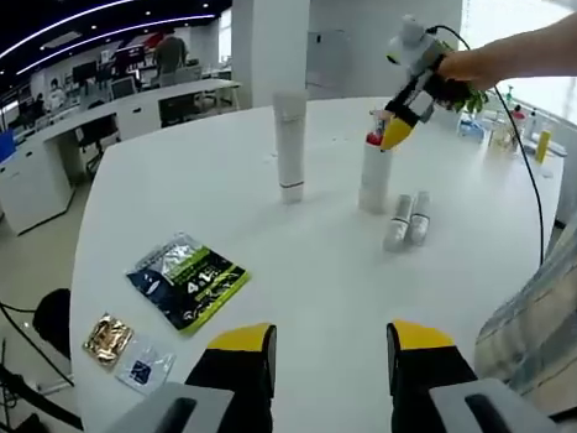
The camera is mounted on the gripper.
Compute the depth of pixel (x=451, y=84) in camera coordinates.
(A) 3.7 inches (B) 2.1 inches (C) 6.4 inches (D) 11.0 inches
(D)
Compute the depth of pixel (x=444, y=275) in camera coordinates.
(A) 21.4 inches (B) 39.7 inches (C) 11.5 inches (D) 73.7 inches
(C)
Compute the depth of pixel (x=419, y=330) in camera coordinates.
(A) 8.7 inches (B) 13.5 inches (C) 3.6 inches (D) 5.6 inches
(C)
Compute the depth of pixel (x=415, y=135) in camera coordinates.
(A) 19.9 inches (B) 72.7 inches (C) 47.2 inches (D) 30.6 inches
(D)
